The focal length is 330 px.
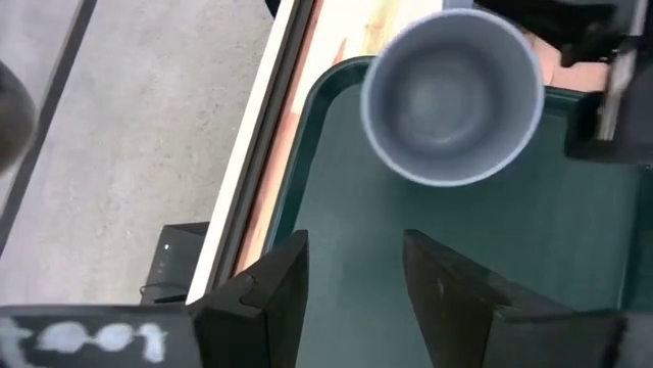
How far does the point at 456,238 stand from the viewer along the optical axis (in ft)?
1.081

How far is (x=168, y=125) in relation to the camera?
4.702ft

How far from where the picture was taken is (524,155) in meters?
0.334

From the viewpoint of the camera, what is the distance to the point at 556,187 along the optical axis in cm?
32.2

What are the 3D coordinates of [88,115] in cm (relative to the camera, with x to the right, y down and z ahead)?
(-112.9, -33.9, 153.2)

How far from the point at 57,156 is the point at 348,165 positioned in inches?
68.52

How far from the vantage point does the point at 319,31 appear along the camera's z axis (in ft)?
1.323

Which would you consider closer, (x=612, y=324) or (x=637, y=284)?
(x=612, y=324)

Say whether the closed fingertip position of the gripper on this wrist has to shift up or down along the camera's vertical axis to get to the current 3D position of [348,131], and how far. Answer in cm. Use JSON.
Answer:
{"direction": "up", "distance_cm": 8.2}

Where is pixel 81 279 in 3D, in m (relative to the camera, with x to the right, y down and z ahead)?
(-1.053, 0.391, 1.386)

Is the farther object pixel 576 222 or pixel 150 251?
pixel 150 251

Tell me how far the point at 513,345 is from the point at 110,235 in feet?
5.447

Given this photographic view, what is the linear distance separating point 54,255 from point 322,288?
5.362ft

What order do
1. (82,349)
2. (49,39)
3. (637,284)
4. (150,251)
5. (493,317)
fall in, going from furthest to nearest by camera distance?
(49,39)
(150,251)
(637,284)
(493,317)
(82,349)

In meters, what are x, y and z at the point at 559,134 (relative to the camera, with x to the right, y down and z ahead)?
(0.233, -0.053, 0.331)

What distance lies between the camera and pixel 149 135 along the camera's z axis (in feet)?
4.742

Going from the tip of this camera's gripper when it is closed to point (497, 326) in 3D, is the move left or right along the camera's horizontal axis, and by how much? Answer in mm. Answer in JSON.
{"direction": "right", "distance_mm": 19}

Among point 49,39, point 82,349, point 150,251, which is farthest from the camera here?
point 49,39

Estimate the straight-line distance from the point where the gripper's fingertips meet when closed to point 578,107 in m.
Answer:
0.166

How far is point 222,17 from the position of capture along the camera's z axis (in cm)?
147.6

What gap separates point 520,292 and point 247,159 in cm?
34.1

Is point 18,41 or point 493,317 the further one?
point 18,41

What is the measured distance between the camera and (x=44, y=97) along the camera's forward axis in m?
1.606

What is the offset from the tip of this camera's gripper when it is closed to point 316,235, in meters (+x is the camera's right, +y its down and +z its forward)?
(-0.023, 0.033, 0.248)

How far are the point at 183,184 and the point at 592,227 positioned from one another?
1.357 meters

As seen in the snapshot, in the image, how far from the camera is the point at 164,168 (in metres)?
1.399

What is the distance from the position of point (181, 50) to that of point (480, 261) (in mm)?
1588
